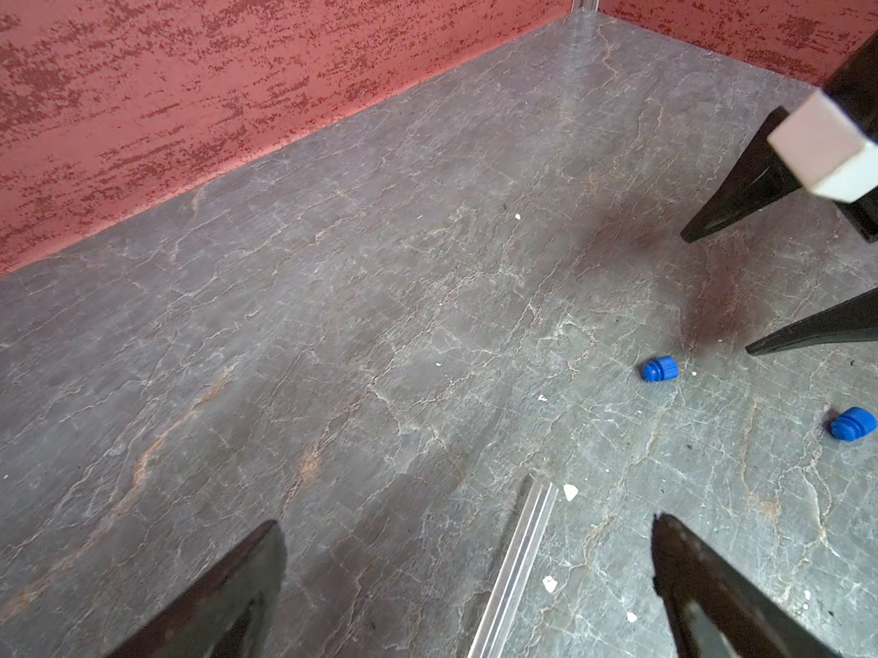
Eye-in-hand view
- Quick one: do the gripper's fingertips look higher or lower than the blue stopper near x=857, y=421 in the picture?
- lower
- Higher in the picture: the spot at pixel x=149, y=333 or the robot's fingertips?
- the spot at pixel x=149, y=333
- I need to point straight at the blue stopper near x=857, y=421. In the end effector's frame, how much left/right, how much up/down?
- 24.5 centimeters to the right, then 6.7 centimeters down
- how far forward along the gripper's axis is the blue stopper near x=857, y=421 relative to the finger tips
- 12.0 centimeters
